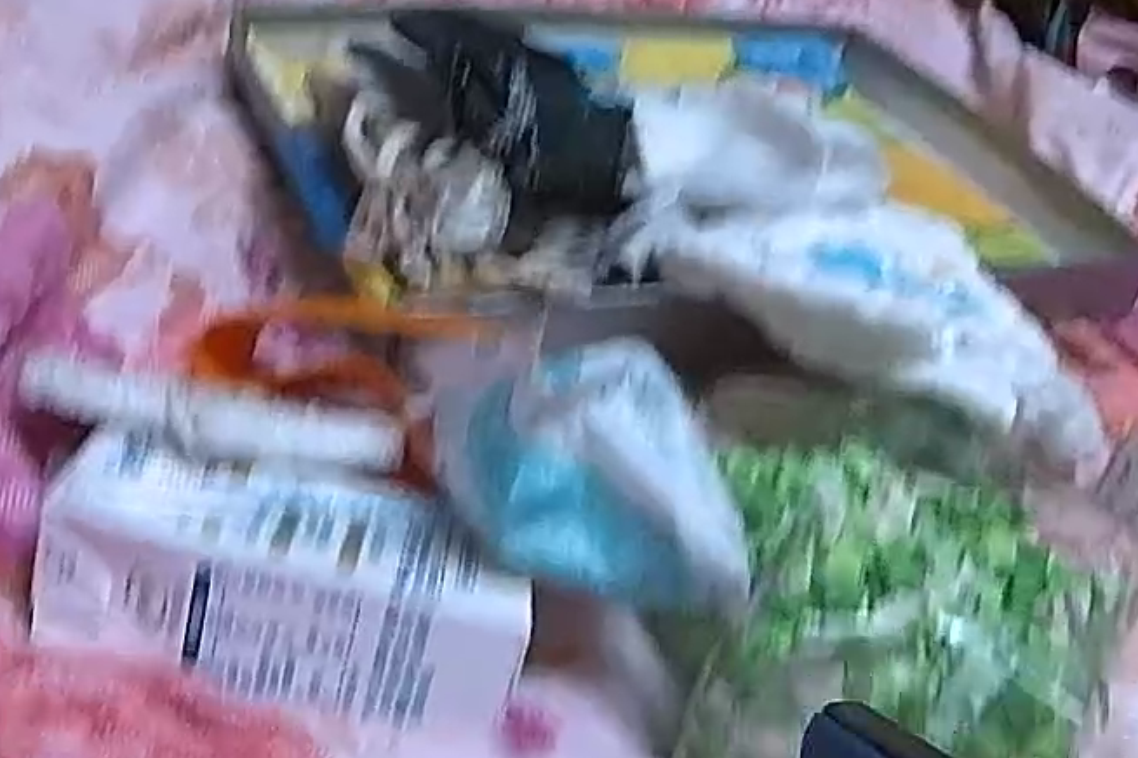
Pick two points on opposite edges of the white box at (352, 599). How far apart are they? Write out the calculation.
Physical size: about 11.1 cm
Opposite edges: (41, 532), (528, 637)
Size in the image = sqrt((528 - 41)^2 + (637 - 532)^2) = 498 px
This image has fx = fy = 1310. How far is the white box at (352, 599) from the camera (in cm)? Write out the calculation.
Depth = focal length * physical size / size in the image = 1310 * 11.1 / 498 = 29.2 cm
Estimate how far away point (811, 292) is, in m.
0.357
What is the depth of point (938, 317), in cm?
34.0
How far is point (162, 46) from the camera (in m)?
0.527
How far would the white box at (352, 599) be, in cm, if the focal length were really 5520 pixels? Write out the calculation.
Depth = focal length * physical size / size in the image = 5520 * 11.1 / 498 = 123.0 cm
